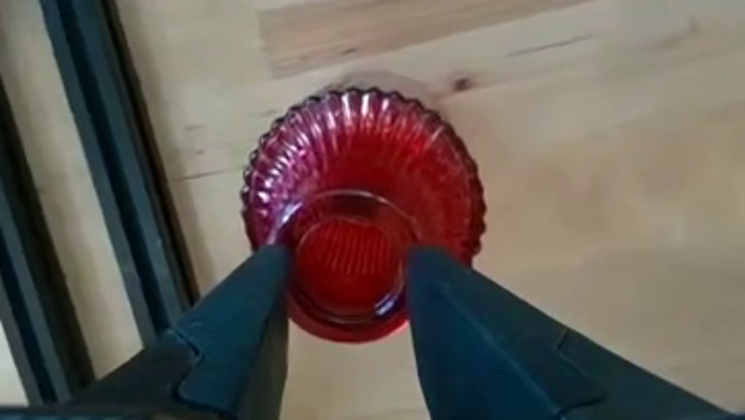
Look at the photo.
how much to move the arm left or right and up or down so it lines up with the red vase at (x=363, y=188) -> 0.003 m right / 0.007 m up
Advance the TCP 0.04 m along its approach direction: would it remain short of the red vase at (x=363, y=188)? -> no
